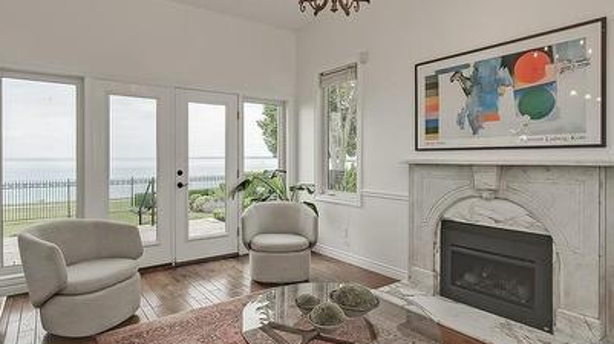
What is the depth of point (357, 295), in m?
1.930
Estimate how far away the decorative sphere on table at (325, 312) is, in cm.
174.5
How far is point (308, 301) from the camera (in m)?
1.962
